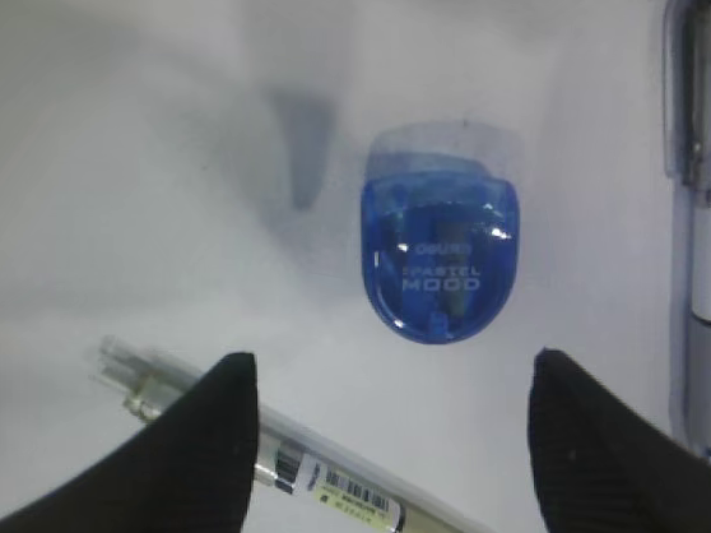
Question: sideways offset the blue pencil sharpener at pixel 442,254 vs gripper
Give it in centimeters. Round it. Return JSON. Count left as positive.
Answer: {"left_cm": -1}

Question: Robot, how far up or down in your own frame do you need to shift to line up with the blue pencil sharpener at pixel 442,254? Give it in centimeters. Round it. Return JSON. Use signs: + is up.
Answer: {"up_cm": 2}

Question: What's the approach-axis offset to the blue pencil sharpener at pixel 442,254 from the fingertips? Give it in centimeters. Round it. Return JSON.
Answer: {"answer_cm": 3}

